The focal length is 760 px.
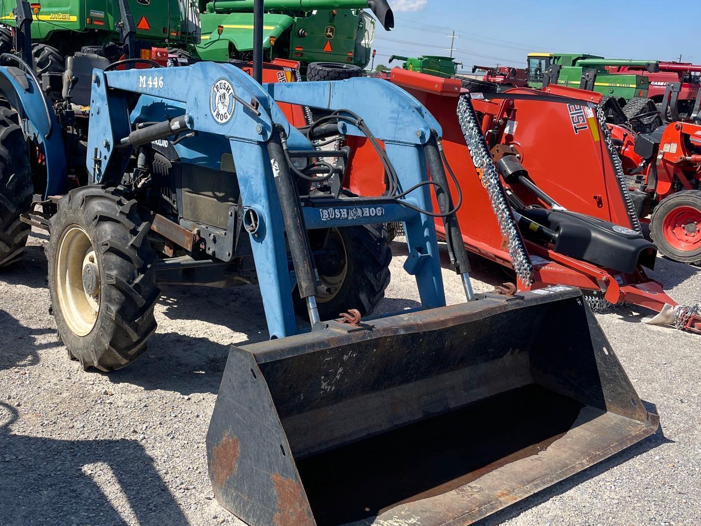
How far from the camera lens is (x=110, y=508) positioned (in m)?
2.98

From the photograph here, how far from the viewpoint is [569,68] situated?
20.9 m

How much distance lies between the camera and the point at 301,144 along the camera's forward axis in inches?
169

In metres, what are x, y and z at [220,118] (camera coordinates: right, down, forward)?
(-0.64, -0.70, 3.66)

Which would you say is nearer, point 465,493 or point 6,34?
point 465,493

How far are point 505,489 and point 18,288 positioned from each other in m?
3.87

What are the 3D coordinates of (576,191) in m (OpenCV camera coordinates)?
(2.11, -0.67, 7.25)

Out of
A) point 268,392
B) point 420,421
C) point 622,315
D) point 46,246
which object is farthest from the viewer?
point 622,315

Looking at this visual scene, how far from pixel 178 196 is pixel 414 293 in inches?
106

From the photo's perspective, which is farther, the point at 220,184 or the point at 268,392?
the point at 220,184

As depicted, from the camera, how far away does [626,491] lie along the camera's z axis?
3589 millimetres

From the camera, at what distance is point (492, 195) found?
6622 mm

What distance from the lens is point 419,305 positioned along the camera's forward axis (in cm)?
612

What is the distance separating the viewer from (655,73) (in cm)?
1822

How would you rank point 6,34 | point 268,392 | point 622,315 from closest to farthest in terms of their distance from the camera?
point 268,392
point 622,315
point 6,34

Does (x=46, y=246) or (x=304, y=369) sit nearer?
(x=304, y=369)

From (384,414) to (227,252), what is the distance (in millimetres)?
1253

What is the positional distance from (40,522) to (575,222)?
4.99m

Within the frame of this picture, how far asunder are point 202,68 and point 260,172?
0.78 metres

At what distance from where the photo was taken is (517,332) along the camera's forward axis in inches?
164

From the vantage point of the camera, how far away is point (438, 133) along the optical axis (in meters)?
4.07

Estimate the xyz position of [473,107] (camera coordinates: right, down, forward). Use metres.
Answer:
(1.15, -1.47, 7.22)

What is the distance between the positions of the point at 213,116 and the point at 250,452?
1.70 meters
